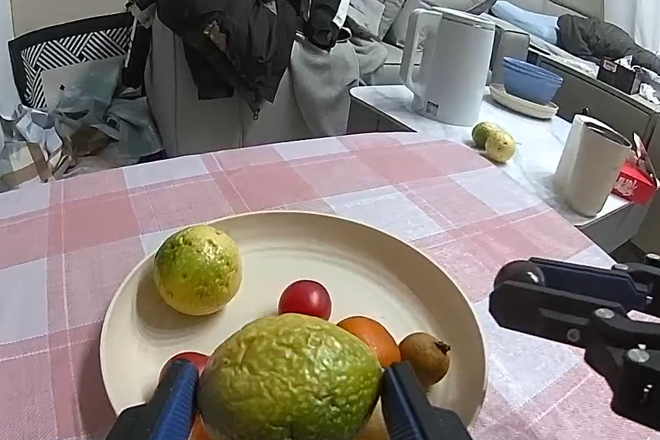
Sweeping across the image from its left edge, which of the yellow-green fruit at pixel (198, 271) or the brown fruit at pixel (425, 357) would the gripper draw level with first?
the yellow-green fruit
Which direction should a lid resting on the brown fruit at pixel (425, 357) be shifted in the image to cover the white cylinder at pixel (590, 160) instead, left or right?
right
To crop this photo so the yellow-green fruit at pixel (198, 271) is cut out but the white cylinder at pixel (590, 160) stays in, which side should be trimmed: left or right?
left
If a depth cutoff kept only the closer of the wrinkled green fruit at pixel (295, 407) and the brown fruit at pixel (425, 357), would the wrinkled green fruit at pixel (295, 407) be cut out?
no
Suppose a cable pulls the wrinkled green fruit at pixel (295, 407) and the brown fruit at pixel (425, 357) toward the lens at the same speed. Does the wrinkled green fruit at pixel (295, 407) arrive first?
yes
